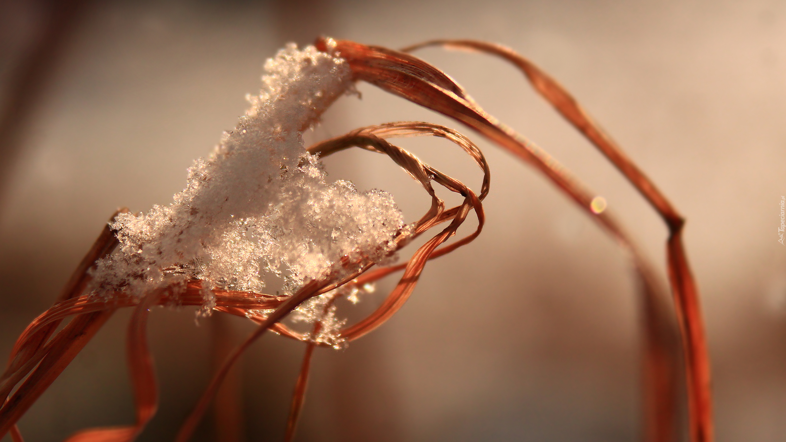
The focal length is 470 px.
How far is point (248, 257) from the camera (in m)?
0.061
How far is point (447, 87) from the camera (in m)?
0.059
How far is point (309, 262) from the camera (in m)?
0.056
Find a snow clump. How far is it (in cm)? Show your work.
Location: (258, 202)
Endpoints: (107, 296), (350, 89)
Span in pixels = √((350 − 107)² + (296 − 89)²) = 319 px
True span ≈ 4.0 cm
Distance from the camera = focal length × true span / span in pixels = 470 × 4.0 / 319 = 5.9 cm
